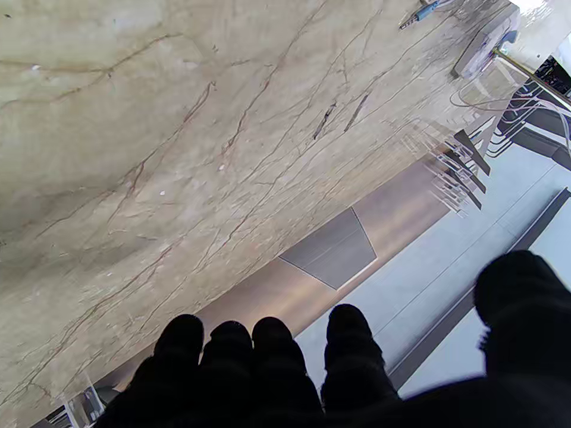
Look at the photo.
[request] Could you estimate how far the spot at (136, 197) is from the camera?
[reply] Approx. 213 millimetres.
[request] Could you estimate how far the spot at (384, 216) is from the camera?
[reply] Approx. 742 millimetres.
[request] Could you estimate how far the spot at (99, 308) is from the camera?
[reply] Approx. 296 millimetres.
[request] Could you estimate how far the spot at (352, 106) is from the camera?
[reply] Approx. 321 millimetres.
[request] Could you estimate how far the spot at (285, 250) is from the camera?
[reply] Approx. 638 millimetres.
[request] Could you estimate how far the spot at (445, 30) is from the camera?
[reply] Approx. 332 millimetres.
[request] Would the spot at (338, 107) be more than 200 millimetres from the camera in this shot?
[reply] Yes.
